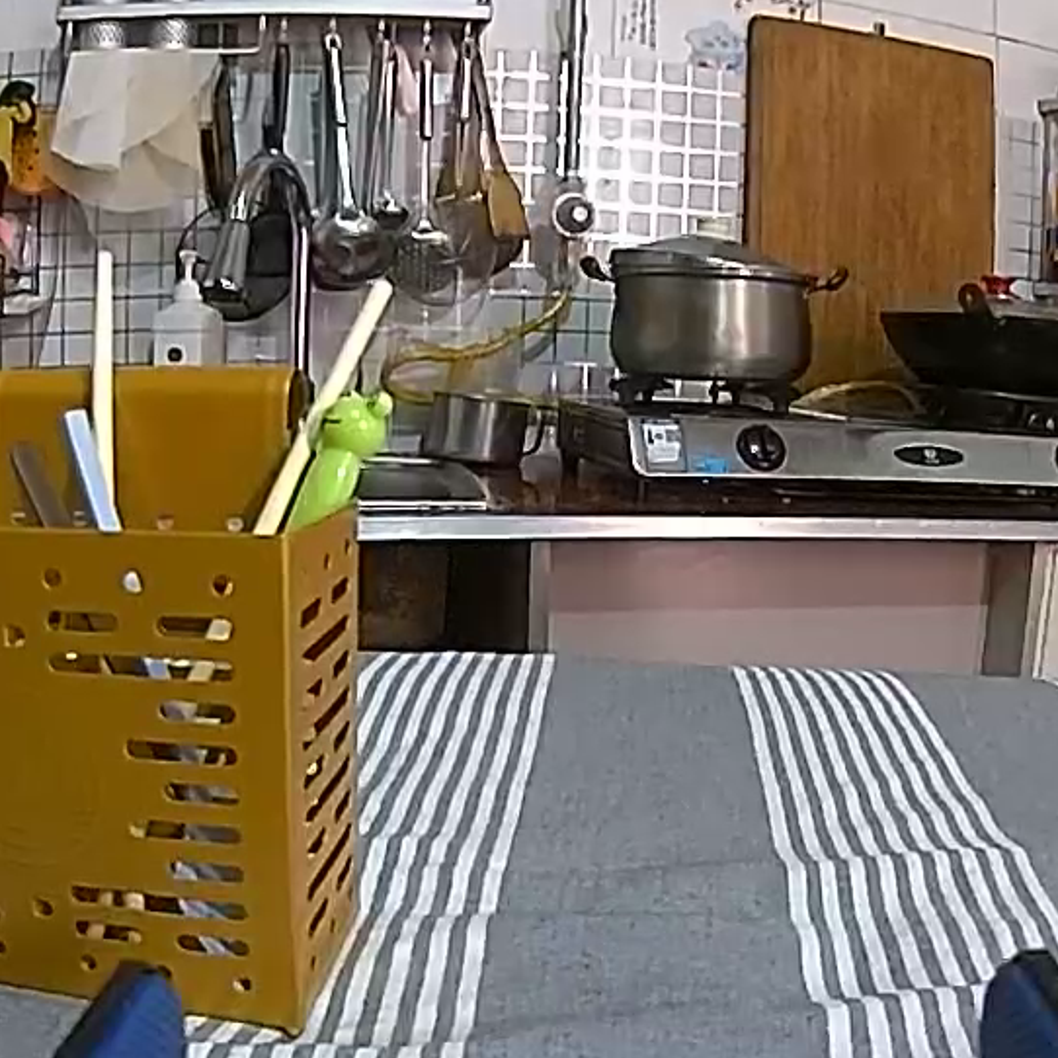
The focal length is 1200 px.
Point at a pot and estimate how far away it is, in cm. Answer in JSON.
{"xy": [711, 315], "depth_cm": 134.8}
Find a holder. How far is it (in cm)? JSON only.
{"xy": [77, 754], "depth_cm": 28.7}
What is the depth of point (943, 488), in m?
1.347
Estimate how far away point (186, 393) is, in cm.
34.1
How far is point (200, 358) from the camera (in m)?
1.530
